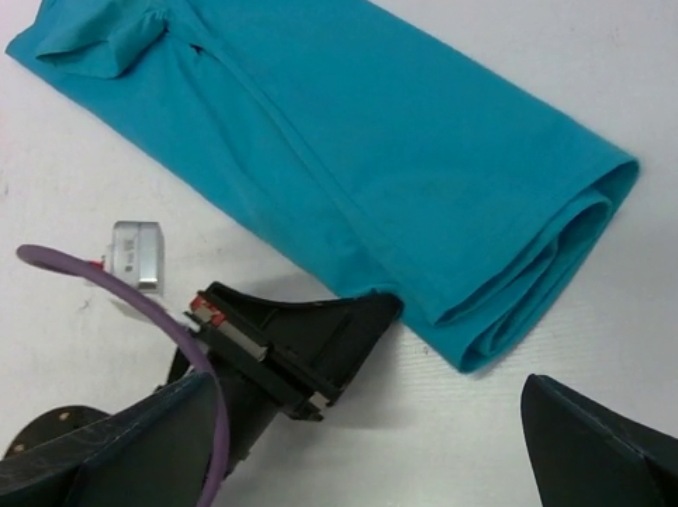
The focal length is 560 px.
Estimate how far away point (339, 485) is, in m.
0.365
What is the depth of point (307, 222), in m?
0.406
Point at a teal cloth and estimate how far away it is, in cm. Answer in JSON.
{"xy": [394, 166], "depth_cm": 38.9}
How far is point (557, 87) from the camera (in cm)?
36.0
